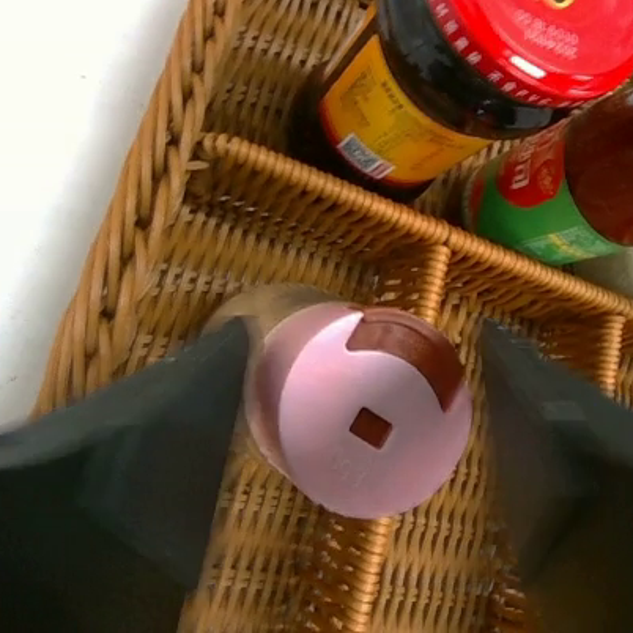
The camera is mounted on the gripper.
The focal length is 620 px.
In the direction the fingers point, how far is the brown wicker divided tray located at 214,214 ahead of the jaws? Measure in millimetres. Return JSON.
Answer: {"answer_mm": 83}
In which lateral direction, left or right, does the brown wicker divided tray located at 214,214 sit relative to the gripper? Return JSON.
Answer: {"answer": "left"}
